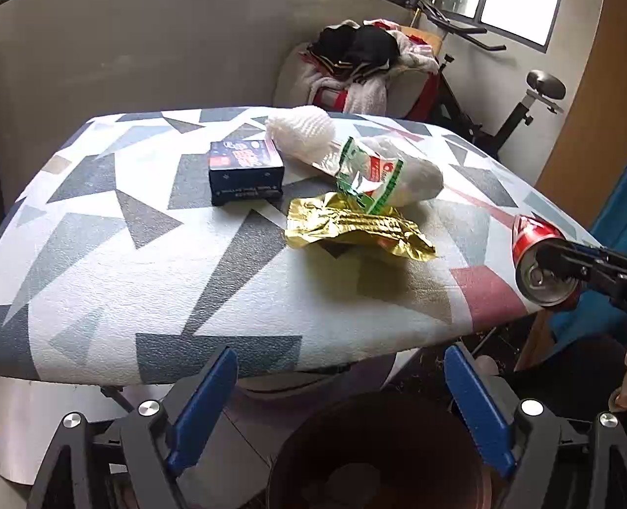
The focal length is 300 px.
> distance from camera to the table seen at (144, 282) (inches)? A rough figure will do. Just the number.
9
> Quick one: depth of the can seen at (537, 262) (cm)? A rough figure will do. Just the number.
17
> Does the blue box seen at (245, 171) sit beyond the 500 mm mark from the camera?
No.
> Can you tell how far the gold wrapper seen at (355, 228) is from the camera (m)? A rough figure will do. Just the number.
0.25
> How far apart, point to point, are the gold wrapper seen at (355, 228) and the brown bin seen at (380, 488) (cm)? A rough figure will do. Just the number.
44
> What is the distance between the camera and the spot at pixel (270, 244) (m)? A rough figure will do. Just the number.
0.27
